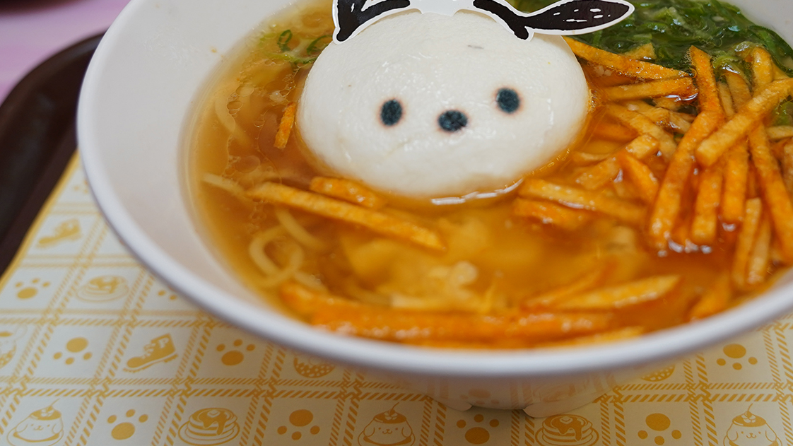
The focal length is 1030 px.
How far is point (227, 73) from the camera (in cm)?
32.9
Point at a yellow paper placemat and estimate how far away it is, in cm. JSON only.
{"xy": [329, 425], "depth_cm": 28.0}
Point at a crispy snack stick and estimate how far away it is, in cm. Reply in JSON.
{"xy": [432, 320], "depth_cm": 25.4}
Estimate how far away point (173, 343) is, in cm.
30.3
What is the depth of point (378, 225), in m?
0.282
